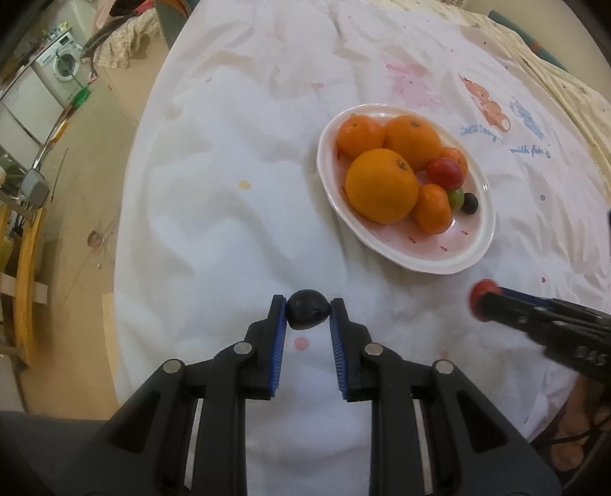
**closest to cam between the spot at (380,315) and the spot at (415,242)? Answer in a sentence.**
In the comparison between the spot at (380,315) and the spot at (415,242), the closer to the camera is the spot at (380,315).

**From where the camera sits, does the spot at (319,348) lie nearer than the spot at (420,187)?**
yes

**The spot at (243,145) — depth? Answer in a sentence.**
From where the picture was taken, the spot at (243,145) is about 19.5 cm away.

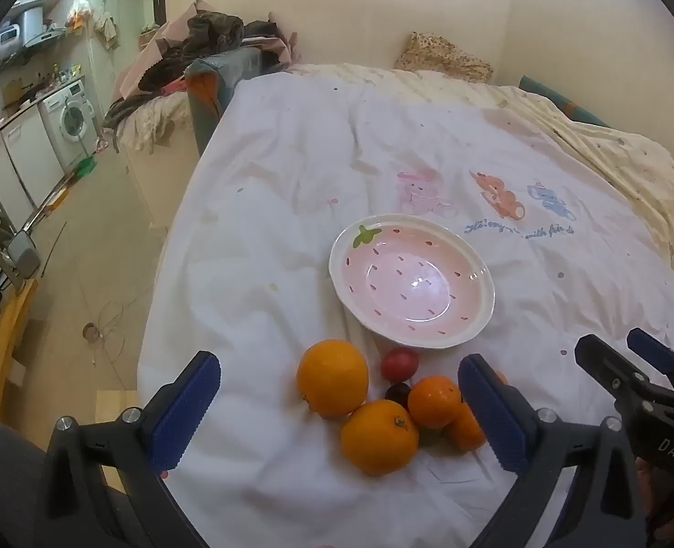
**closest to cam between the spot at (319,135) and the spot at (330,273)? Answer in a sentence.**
In the comparison between the spot at (319,135) and the spot at (330,273), the closer to the camera is the spot at (330,273).

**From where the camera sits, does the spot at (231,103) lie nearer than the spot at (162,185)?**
yes

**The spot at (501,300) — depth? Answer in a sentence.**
From where the picture was taken, the spot at (501,300) is about 30.8 cm away.

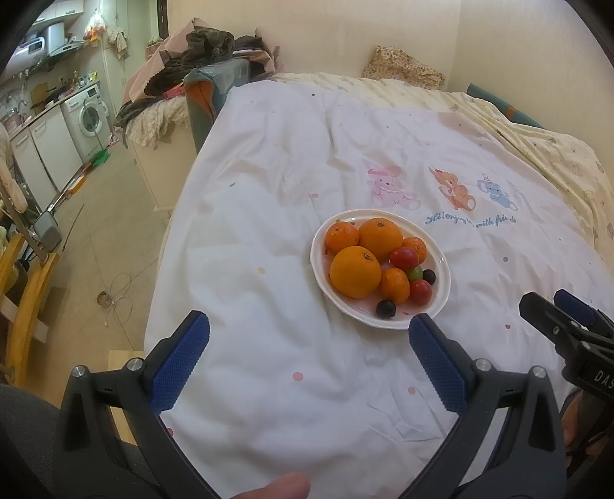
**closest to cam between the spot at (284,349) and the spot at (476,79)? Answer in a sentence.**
In the comparison between the spot at (284,349) and the spot at (476,79), the closer to the camera is the spot at (284,349).

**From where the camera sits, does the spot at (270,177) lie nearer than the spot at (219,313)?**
no

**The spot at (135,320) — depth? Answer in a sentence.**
From where the picture was taken, the spot at (135,320) is about 70.0 cm away.

